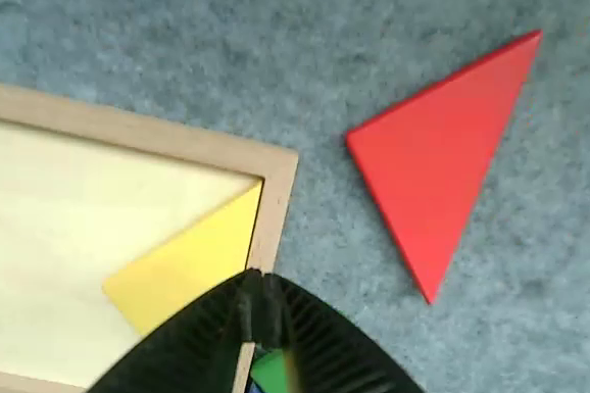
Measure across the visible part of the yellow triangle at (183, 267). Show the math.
Real size ≈ 5.9 cm
Opposite edges: (119, 310), (253, 221)
Size in pixels = sqrt((253 - 119)^2 + (310 - 221)^2) = 161 px
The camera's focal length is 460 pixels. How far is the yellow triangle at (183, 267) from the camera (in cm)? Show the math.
Distance = focal length * real size / size in pixels = 460 * 5.9 / 161 = 16.9 cm
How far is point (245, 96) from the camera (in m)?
0.156
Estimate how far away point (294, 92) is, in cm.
15.5
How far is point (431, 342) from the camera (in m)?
0.179
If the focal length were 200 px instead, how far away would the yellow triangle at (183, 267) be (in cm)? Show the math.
Distance = focal length * real size / size in pixels = 200 * 5.9 / 161 = 7.3 cm
